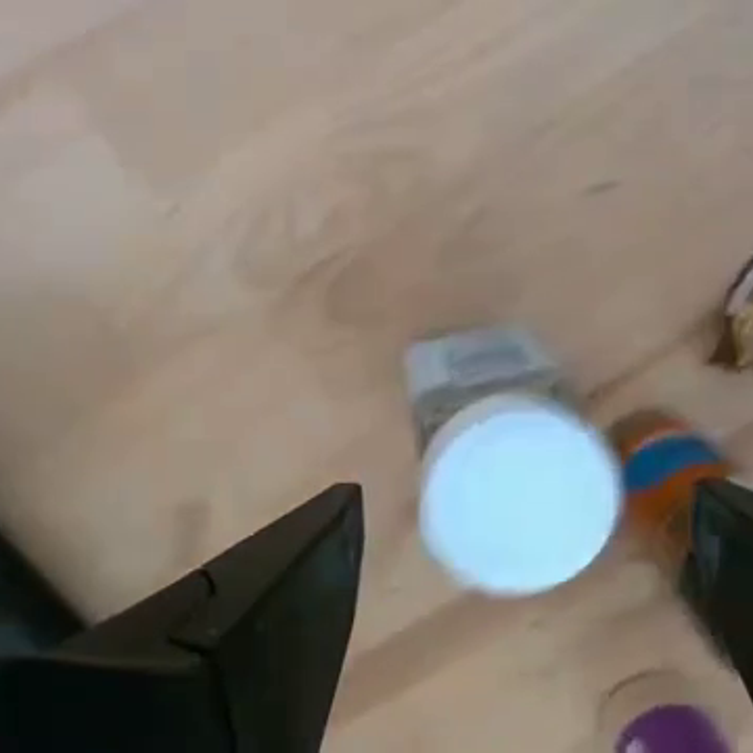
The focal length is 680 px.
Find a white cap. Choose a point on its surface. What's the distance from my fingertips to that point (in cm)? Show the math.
Where the fingertips would meet: at (522, 502), depth ≈ 11.0 cm
White cap: at (521, 473), depth ≈ 14.9 cm
Forward = object depth - fingertip depth = 14.9 - 11.0 = 3.9 cm
Right of the fingertips ≈ 0.4 cm
Down from the fingertips ≈ 0.1 cm
Total distance = √(forward² + right² + down²) = √(3.9² + 0.4² + 0.1²) = 3.9 cm
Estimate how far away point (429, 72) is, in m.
0.22
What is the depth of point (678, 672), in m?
0.30
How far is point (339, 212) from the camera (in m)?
0.23
